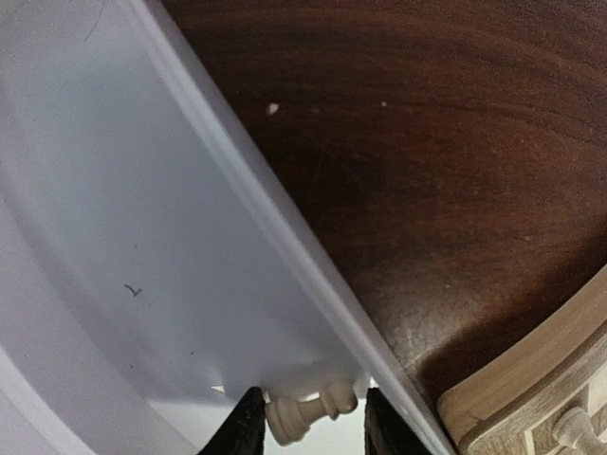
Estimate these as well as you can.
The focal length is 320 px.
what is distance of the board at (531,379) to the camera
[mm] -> 85 millimetres from the camera.
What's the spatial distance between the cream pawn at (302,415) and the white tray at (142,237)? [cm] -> About 7.3 centimetres.
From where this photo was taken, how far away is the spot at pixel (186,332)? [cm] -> 8.9 centimetres or so.
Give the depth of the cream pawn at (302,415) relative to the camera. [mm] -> That's 91 millimetres.
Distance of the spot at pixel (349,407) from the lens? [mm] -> Close to 93 millimetres.
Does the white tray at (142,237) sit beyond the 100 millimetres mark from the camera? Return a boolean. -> False
